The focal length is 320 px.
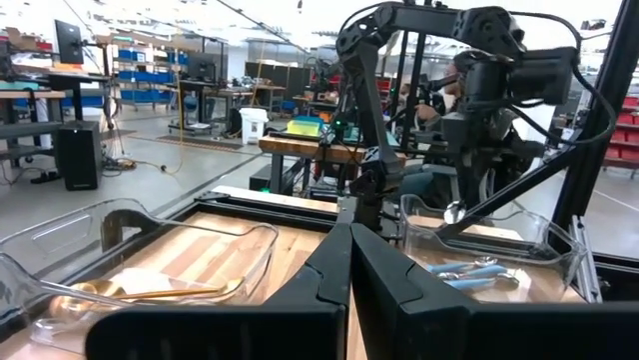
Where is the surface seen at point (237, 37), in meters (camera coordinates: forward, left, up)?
(5.031, 1.320, 2.265)

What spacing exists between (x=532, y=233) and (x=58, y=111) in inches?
168.86

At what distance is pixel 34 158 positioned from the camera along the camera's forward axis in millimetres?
3500

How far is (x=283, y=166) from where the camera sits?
181.4 centimetres

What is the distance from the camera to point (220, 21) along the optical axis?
4928mm

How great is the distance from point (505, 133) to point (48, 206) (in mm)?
3209

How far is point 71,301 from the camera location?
14.09 inches

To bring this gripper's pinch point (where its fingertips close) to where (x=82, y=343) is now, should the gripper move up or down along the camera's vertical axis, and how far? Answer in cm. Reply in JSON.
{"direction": "down", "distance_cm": 14.9}

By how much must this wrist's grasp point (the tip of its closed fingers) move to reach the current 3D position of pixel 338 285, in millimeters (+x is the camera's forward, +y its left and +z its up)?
(-45, 7, -1)

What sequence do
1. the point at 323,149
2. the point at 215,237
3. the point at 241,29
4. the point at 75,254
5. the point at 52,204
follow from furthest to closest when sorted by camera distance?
the point at 241,29 → the point at 52,204 → the point at 323,149 → the point at 215,237 → the point at 75,254

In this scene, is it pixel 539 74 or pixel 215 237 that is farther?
pixel 215 237

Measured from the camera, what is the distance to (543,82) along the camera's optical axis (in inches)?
16.92

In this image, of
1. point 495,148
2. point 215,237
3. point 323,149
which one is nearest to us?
point 495,148

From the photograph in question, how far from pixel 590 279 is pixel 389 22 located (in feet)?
1.810

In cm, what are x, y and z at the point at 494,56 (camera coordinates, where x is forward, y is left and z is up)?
(45.9, -24.8, 18.0)

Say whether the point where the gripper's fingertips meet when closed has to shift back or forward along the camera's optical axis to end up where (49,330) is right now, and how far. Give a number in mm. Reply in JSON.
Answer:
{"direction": "forward", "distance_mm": 228}

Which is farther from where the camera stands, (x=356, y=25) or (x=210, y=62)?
(x=210, y=62)

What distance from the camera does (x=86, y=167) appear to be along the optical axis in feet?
9.779

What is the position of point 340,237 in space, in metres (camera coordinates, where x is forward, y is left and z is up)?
(0.092, -0.005, -0.016)

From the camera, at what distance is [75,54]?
3493 mm

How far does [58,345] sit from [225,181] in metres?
3.206

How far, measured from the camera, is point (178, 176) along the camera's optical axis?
355.9cm

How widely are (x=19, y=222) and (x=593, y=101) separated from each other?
3.114 metres

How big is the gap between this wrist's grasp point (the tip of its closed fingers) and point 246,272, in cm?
42.6

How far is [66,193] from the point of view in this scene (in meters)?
2.817

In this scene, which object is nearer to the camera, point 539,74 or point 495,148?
point 539,74

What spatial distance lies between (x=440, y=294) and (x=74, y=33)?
15.165 ft
